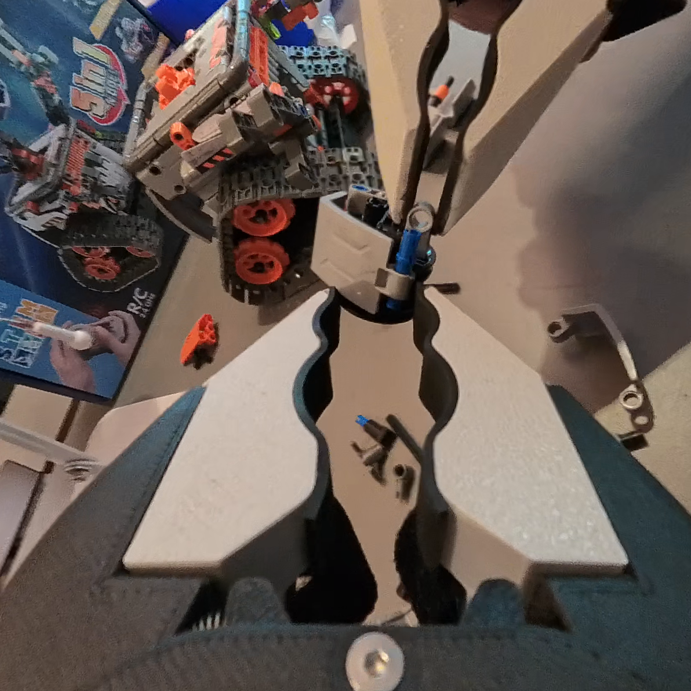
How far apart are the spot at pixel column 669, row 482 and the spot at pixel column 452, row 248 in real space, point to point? Approx. 15.1cm
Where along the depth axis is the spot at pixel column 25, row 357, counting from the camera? Approx. 36.8cm
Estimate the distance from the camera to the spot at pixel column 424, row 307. Approx. 12.2cm
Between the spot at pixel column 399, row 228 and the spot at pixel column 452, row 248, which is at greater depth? The spot at pixel column 452, row 248
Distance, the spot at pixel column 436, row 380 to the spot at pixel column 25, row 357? Approx. 37.0cm
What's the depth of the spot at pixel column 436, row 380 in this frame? Approx. 10.1cm
